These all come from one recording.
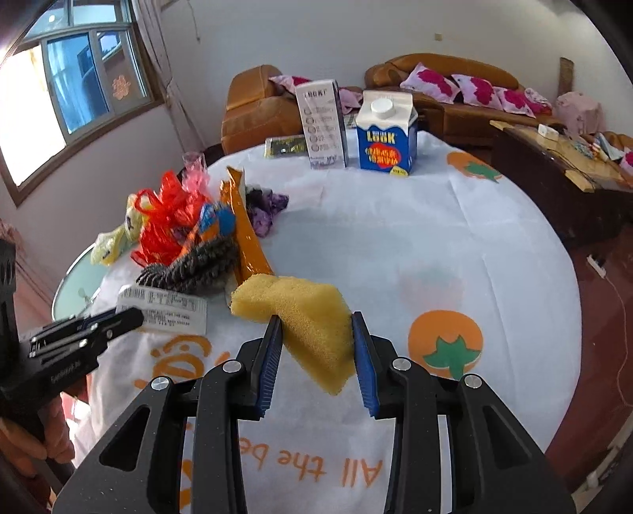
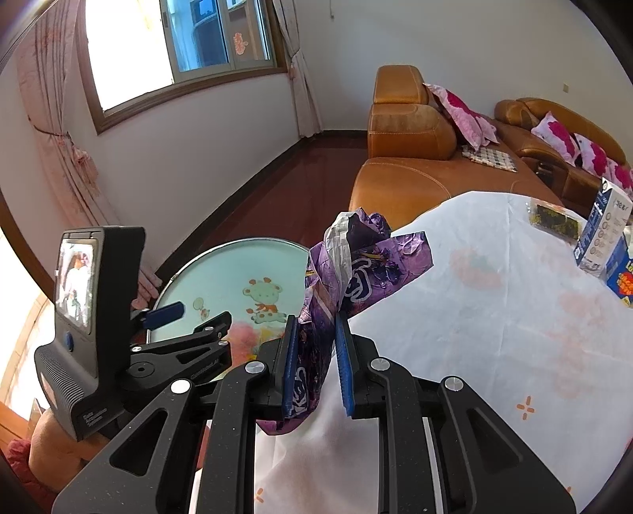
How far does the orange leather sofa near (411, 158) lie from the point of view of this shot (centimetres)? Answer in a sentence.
The depth at the orange leather sofa near (411, 158) is 95.4 cm.

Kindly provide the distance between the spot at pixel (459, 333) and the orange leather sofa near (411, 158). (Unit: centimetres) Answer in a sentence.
Measured point to point, the spot at pixel (459, 333) and the orange leather sofa near (411, 158) are 98.7 cm apart.

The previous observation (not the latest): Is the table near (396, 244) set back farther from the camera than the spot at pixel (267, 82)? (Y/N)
N

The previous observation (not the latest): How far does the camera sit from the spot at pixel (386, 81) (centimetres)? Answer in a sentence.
Seen from the camera, the spot at pixel (386, 81) lies at a depth of 175.5 cm.

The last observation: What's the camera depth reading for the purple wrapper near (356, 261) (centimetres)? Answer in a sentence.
In camera coordinates, the purple wrapper near (356, 261) has a depth of 12.4 cm.

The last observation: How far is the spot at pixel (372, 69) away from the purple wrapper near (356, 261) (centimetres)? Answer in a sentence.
The estimated distance from the purple wrapper near (356, 261) to the spot at pixel (372, 69) is 252.5 cm.

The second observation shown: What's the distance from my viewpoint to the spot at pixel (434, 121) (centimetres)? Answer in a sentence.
Measured from the camera, the spot at pixel (434, 121) is 90.4 cm away.

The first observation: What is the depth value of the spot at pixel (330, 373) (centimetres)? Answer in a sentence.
The distance from the camera to the spot at pixel (330, 373) is 10.3 cm.

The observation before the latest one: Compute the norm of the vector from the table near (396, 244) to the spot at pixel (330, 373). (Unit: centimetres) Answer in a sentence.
Measured point to point, the table near (396, 244) and the spot at pixel (330, 373) are 14.4 cm apart.

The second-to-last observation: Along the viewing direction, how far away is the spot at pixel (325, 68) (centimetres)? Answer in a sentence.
Judging by eye, the spot at pixel (325, 68) is 195.4 cm from the camera.

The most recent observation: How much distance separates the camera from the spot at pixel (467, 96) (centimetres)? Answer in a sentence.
The distance between the lens and the spot at pixel (467, 96) is 162.8 cm.

